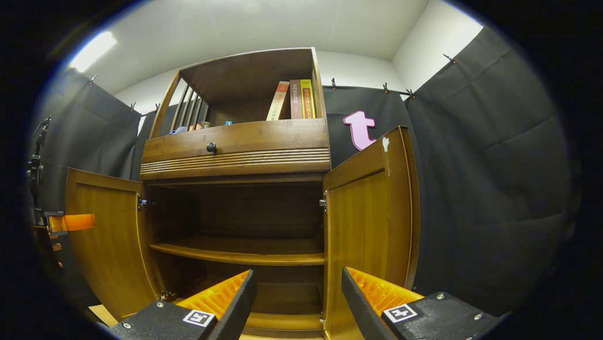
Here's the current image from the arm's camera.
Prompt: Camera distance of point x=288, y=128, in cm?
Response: Around 45.6 centimeters.

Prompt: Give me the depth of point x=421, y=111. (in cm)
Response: Around 99.6 centimeters.

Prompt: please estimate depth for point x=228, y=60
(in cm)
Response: Around 63.2 centimeters.

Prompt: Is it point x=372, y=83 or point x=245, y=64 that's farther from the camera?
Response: Point x=372, y=83.

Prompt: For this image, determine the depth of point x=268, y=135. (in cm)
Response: Around 45.1 centimeters.

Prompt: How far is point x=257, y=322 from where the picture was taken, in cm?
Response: Around 39.4 centimeters.

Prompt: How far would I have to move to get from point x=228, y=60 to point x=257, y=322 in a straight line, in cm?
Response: Around 117.2 centimeters.

